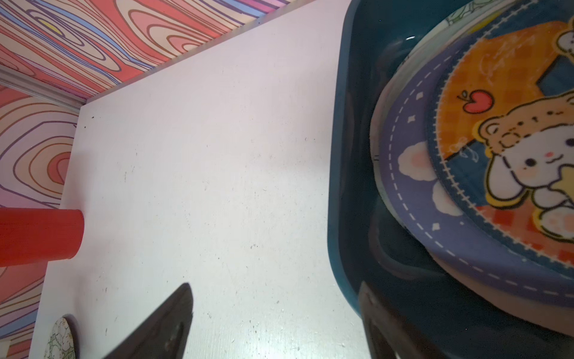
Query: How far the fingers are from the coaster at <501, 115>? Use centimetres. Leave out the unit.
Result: 17.7
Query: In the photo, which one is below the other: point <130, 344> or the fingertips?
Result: point <130, 344>
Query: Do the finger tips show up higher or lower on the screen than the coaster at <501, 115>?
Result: lower
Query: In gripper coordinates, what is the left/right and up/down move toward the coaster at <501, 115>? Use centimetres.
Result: right: 14.7, then up: 6.4
